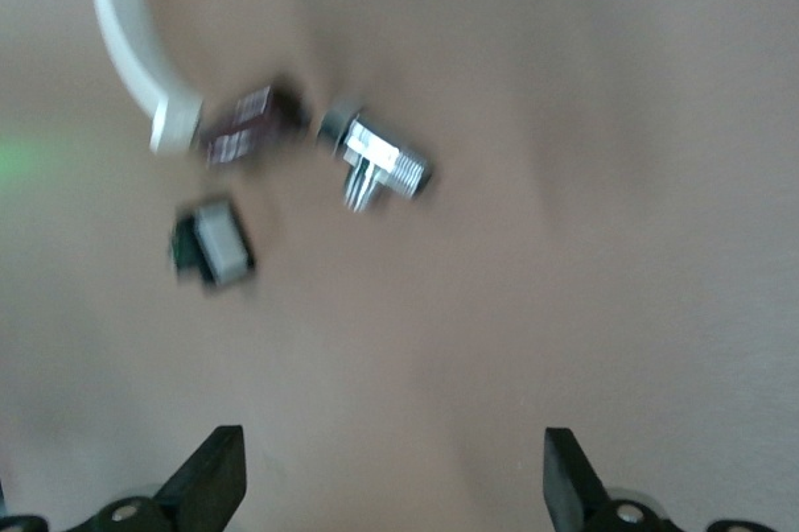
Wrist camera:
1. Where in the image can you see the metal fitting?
(379,165)
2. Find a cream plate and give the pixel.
cream plate not visible
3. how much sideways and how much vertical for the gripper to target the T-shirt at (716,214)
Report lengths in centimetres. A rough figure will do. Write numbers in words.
not in frame
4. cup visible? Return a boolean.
false
